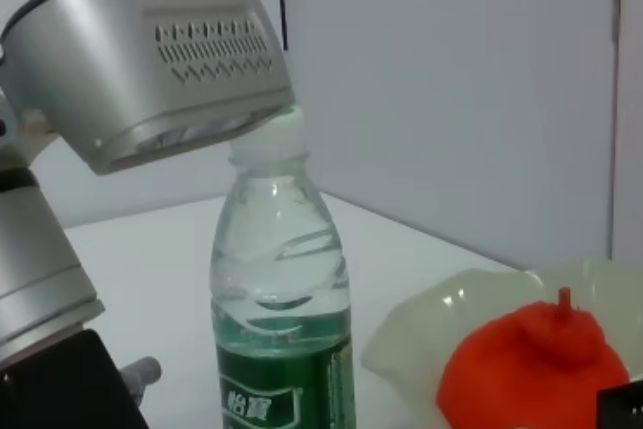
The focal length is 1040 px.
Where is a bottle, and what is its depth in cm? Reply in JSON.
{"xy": [277, 263], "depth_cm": 42.2}
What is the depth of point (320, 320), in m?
0.432
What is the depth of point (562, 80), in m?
0.663
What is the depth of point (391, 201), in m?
0.874
